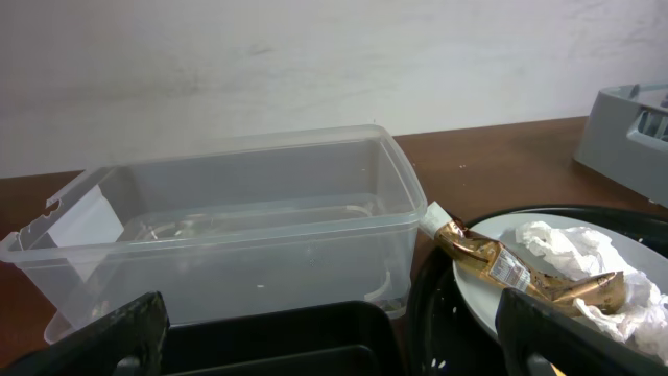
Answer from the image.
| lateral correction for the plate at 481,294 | right |
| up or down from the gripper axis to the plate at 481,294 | down |
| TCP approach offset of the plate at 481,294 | 15.0 cm |
